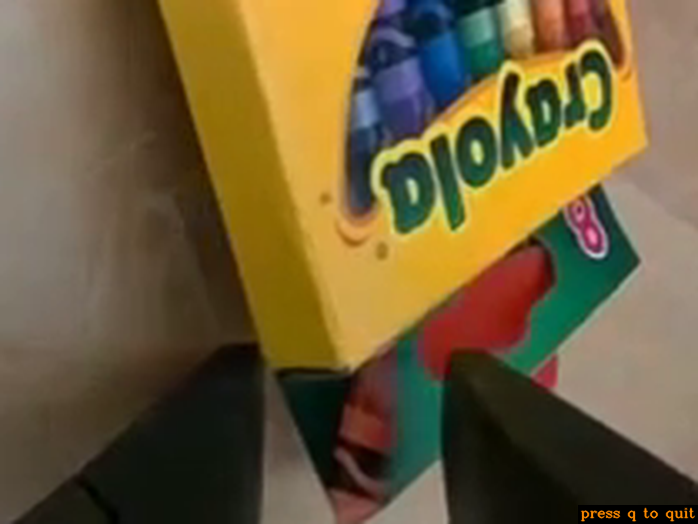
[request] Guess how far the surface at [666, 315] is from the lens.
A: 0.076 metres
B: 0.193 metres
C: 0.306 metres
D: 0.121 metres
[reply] B
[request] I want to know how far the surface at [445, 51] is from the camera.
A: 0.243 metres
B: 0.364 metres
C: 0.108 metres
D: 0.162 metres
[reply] C
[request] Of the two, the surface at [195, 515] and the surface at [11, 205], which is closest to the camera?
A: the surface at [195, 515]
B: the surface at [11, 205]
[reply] A
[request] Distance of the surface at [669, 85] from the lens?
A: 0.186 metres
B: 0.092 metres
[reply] A
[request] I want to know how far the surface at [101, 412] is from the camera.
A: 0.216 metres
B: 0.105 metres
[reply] B
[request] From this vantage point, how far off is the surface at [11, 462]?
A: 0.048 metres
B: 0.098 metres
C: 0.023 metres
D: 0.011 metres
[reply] B
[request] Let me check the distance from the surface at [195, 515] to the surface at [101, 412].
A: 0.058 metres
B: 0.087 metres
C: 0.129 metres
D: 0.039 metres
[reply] D
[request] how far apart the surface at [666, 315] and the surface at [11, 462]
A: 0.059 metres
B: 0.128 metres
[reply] B
